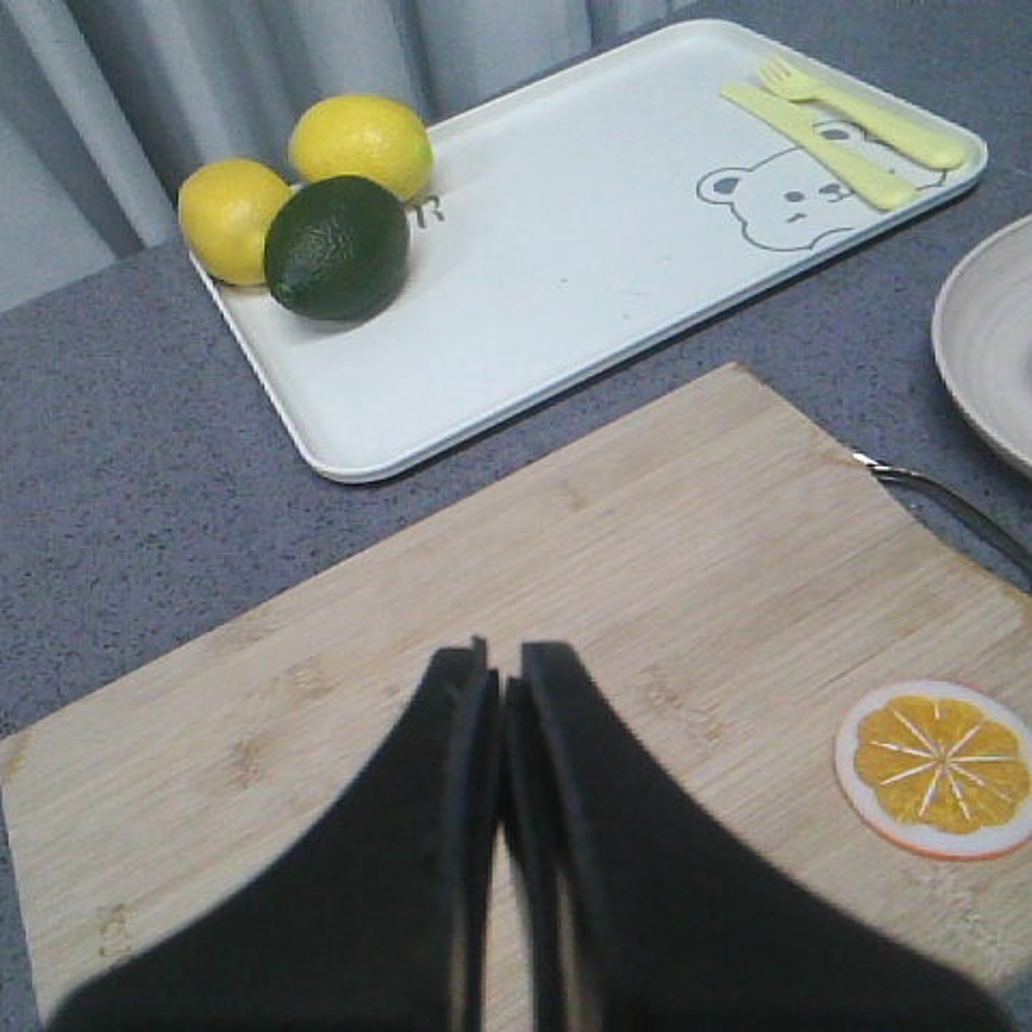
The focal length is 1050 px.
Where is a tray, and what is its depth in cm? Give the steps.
Location: (607, 235)
Endpoints: (259, 379), (860, 80)
Span in pixels = √((860 - 259)² + (379 - 80)²) = 671 px
Physical span ≈ 37.9 cm
Depth = focal length · physical span / span in pixels = 1050 · 37.9 / 671 = 59.3 cm
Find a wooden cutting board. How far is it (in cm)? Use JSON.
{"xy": [674, 581], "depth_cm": 38.0}
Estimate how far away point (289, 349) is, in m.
0.55
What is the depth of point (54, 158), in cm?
61.4
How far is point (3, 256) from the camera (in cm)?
61.5
